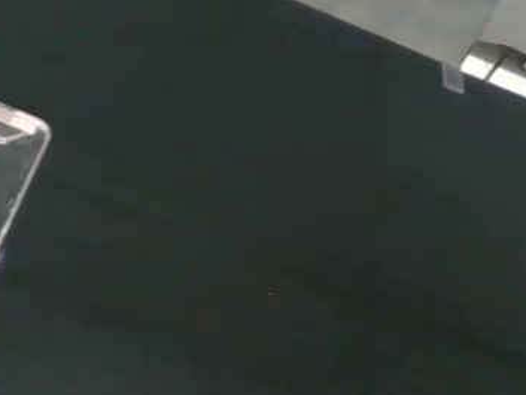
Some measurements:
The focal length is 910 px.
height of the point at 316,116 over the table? roughly 0.0 centimeters
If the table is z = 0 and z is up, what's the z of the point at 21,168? roughly 18.6 centimeters
